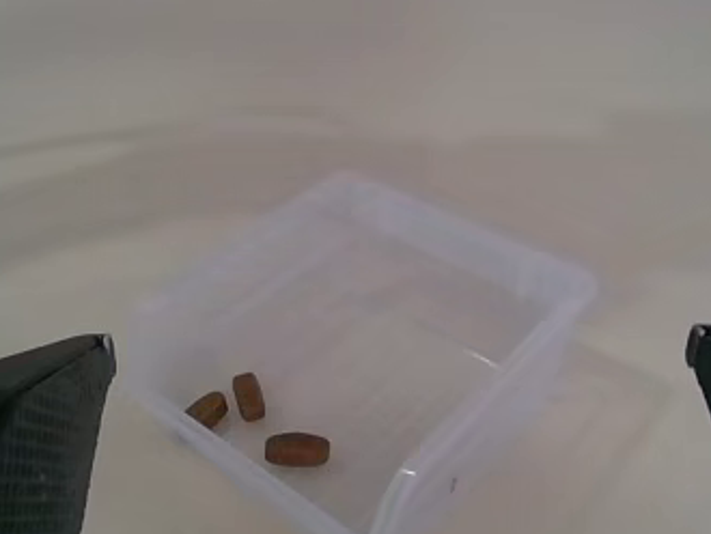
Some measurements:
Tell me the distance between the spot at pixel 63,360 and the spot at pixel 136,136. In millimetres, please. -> 336 millimetres.
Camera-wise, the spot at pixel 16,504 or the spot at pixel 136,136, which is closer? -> The spot at pixel 16,504.
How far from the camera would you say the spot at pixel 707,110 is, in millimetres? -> 412 millimetres.
